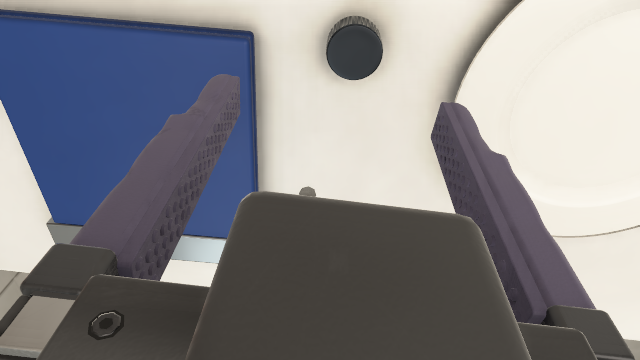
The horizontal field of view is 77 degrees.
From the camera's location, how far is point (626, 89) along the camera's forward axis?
24.0 centimetres

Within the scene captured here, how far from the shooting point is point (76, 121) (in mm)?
258

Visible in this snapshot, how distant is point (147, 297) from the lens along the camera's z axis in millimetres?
62

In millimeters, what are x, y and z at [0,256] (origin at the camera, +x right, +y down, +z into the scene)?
(-295, 71, 370)

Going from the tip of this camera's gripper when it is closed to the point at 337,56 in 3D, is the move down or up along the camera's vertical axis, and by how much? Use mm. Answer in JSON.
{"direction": "up", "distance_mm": 39}

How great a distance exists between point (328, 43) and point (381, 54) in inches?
1.18

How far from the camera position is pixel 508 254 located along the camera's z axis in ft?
0.308

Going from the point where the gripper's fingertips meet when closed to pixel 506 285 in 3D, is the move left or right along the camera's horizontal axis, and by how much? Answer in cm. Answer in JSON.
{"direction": "right", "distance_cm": 3.5}

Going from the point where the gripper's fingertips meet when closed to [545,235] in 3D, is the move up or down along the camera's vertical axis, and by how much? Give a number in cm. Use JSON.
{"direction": "down", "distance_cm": 4.4}

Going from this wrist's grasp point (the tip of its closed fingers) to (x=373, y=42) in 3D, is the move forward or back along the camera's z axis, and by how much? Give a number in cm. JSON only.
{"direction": "forward", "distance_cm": 5.3}

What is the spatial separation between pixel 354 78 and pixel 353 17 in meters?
0.033

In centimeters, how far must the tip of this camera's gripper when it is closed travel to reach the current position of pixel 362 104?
9.9

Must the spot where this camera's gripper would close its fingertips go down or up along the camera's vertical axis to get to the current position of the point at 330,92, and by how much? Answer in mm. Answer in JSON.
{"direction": "up", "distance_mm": 26}

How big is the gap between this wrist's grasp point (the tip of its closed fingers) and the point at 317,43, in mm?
90

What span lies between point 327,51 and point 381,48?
3.0cm

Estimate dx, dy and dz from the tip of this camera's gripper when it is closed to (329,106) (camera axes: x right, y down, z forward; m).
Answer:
(-0.001, -0.018, 0.097)

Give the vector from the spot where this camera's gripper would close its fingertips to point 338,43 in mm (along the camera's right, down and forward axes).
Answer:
(3, -45, 54)

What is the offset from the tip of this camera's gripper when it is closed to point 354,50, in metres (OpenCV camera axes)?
(0.012, -0.042, 0.056)

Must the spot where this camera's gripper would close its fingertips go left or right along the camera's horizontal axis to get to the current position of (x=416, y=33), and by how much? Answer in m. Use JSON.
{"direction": "right", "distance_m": 0.048}

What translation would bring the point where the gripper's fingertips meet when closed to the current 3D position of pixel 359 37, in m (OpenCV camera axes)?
(0.014, -0.047, 0.052)
